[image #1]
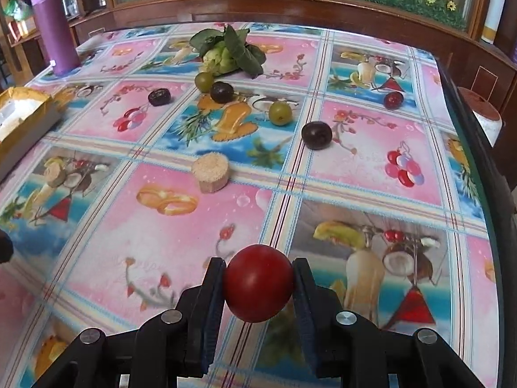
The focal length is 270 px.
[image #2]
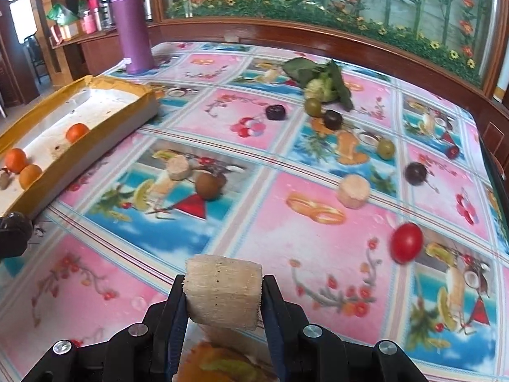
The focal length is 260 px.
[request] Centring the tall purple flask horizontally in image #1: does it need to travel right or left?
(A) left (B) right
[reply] B
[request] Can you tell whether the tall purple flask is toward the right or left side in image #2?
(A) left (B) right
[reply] A
